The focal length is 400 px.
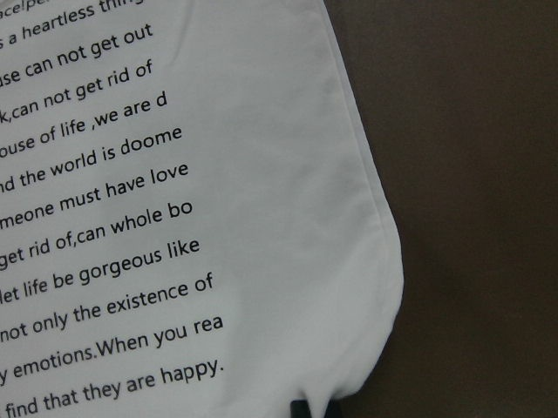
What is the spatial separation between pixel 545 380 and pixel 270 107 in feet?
0.66

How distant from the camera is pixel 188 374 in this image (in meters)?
0.22

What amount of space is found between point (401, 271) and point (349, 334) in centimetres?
4.3

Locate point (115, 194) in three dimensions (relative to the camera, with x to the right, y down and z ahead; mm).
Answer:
(-97, -8, 237)

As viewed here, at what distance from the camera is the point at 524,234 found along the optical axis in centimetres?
20.5

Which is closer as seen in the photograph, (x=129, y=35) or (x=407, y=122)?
(x=407, y=122)

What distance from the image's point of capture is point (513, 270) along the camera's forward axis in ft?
0.67

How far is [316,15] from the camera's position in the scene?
231mm

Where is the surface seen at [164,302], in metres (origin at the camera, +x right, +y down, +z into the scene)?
(-0.065, 0.053, 0.226)

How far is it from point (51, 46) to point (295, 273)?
0.21m

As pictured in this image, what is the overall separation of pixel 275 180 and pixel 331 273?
0.06 m

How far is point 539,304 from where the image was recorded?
0.661ft

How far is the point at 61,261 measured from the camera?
0.778 feet

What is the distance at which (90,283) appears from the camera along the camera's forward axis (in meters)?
0.23

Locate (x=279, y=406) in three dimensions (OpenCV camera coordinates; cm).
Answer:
(0.0, 10.3, 20.8)

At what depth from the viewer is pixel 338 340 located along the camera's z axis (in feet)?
0.69

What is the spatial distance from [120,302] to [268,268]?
87mm

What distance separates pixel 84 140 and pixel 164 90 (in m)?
0.06

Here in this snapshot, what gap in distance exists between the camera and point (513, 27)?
0.22 meters

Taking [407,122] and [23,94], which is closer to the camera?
[407,122]

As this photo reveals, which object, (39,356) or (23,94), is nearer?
(39,356)
